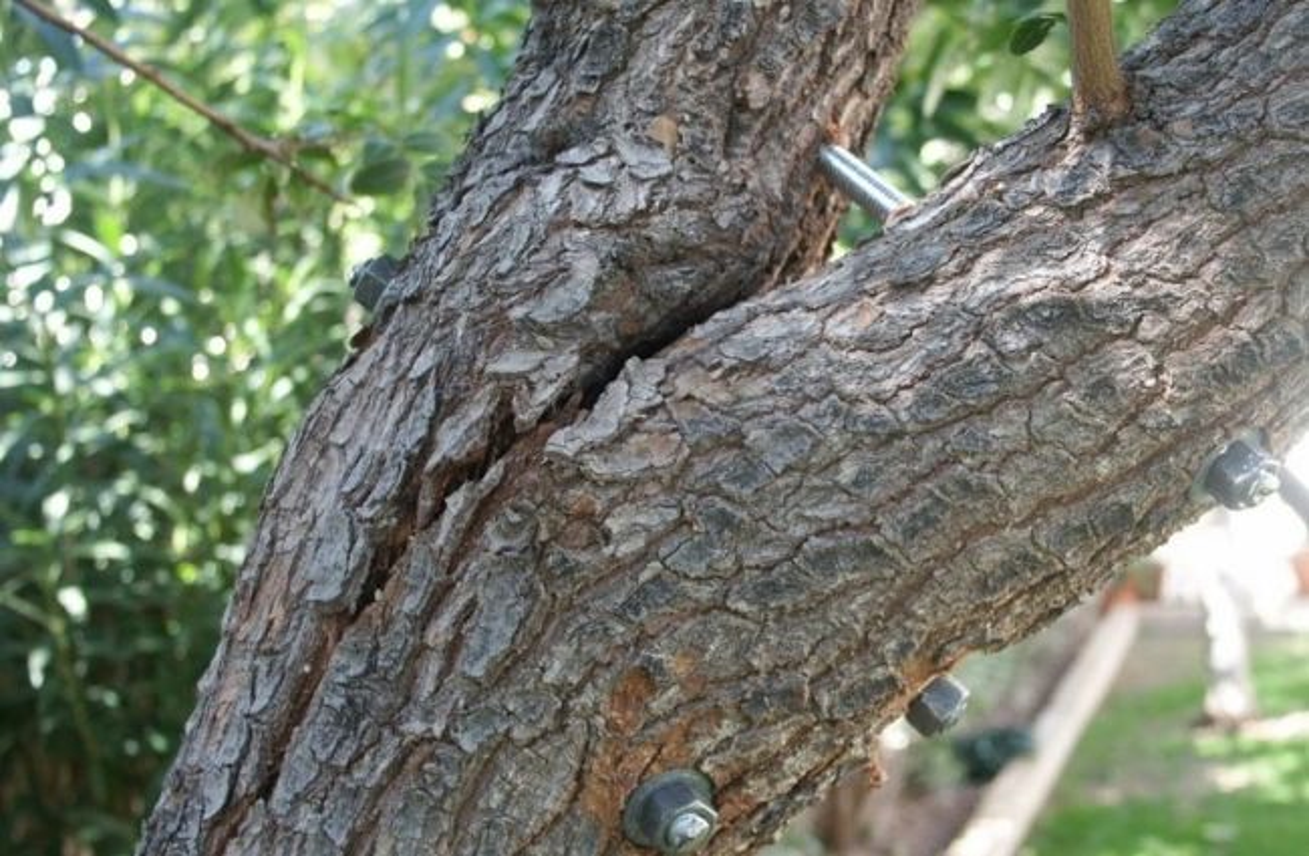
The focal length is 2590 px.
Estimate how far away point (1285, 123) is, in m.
1.326
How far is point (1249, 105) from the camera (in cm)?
133.5
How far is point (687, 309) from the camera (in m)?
1.402
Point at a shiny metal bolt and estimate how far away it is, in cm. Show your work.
Position in the image: (860, 182)
Edges: (818, 150), (897, 210)
Span in pixels = √((897 − 818)² + (210 − 150)²) = 99 px
True span ≈ 5.5 cm
Depth = focal length × true span / span in pixels = 2590 × 5.5 / 99 = 143.9 cm
